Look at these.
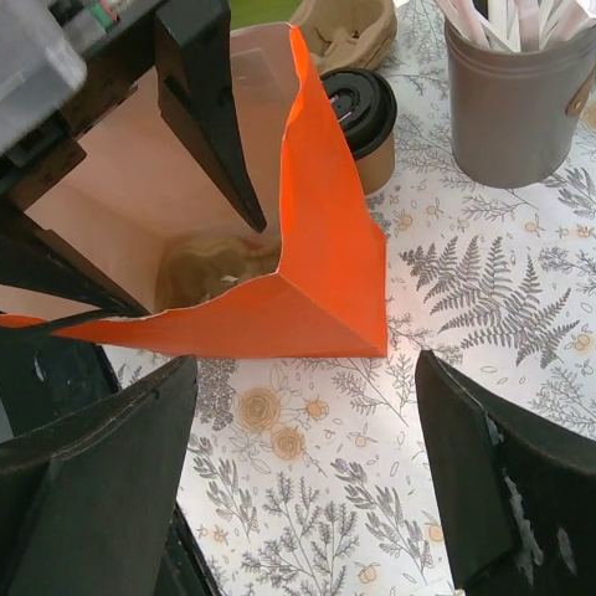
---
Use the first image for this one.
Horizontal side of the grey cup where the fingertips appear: left
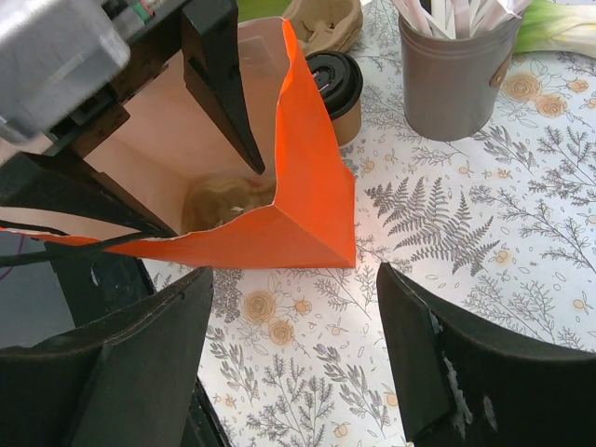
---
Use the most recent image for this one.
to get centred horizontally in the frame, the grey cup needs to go left.
